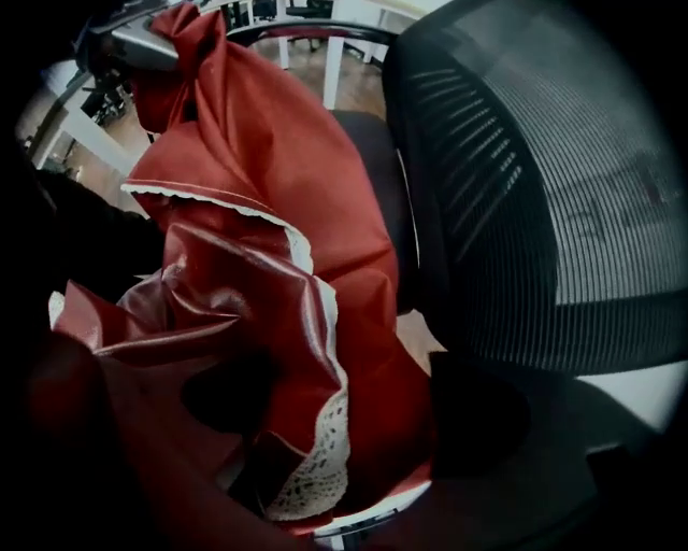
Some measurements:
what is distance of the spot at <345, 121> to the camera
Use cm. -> 31.1
